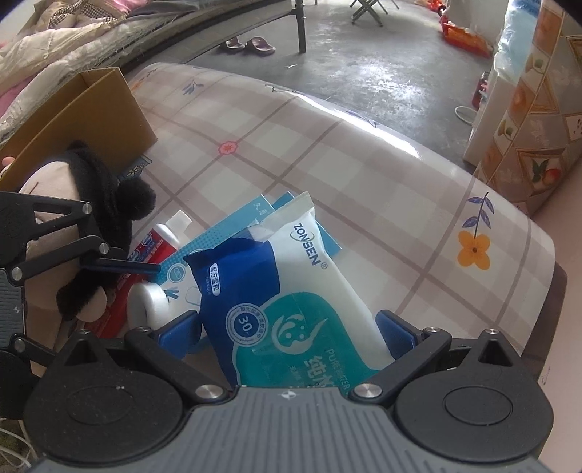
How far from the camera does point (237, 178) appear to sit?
0.786 feet

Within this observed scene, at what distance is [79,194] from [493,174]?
734 mm

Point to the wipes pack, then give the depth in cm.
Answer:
(291, 298), 12.4 cm

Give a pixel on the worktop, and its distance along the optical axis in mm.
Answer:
(291, 146), 246 mm

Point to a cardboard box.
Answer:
(91,120)

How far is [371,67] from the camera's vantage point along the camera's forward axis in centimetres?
105.2

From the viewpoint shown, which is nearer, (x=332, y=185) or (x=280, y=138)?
(x=332, y=185)

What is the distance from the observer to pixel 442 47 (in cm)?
118.7

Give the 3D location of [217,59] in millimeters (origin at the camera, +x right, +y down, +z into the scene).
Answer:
(-414, -1081, 1241)

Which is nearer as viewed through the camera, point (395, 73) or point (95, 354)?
point (95, 354)

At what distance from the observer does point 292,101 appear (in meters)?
0.282

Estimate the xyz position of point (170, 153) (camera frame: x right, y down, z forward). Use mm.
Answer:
(-135, -108, 273)

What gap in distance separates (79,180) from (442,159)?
1.009ft

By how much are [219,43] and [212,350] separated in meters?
1.119

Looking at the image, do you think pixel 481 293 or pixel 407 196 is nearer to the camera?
pixel 481 293

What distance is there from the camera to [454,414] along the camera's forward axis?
0.043 m

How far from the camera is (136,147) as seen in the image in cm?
27.2

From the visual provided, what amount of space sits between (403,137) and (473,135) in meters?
0.669

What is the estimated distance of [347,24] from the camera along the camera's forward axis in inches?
54.21

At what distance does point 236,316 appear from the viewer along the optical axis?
0.125 m

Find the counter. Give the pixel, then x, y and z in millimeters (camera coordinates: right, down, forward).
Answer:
(364, 175), at (62, -62, 217)
